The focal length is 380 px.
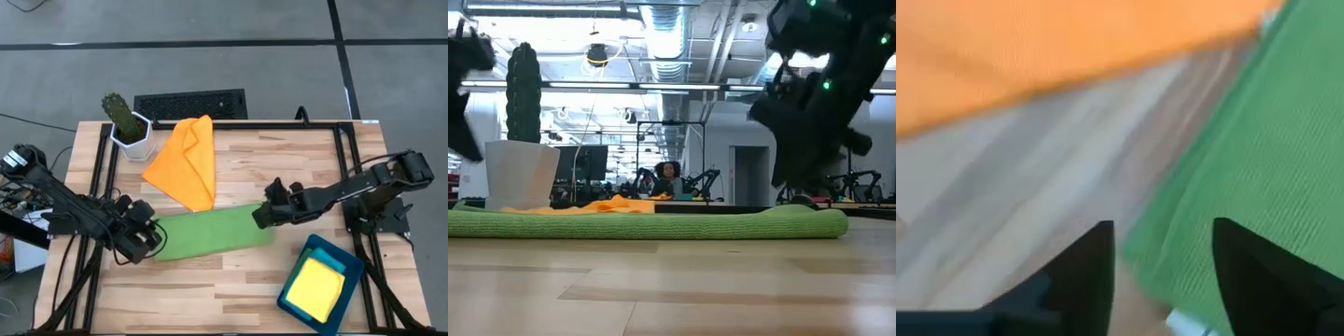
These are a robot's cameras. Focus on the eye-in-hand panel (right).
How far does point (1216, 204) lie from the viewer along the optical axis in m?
0.173

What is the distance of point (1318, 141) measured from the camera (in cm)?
17.5

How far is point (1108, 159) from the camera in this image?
7.39 inches

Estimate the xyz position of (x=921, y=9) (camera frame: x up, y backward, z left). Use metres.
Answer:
(0.095, -0.229, 0.120)

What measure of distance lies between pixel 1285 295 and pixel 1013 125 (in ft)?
0.545

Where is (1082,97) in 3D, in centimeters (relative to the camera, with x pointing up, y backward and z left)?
(3.7, -20.1, 2.0)

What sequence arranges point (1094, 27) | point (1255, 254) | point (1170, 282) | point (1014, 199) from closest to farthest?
point (1255, 254), point (1170, 282), point (1014, 199), point (1094, 27)

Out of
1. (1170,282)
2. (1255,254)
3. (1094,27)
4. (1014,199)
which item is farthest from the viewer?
(1094,27)

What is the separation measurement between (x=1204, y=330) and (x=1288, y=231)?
57 millimetres

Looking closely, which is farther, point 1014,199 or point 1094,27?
point 1094,27

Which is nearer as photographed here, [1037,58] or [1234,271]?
[1234,271]

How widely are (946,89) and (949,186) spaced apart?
0.055m

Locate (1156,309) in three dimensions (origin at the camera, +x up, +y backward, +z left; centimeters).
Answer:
(-6.1, -16.3, -1.6)

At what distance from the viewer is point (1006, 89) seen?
0.204m

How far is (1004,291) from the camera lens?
0.175 m

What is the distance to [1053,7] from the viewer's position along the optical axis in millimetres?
217

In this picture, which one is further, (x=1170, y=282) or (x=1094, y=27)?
(x=1094, y=27)

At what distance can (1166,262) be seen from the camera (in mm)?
169

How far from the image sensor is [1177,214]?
0.174 meters

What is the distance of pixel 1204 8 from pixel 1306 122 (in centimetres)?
8.1

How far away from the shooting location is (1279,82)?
187 millimetres

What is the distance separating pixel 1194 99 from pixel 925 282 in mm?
159
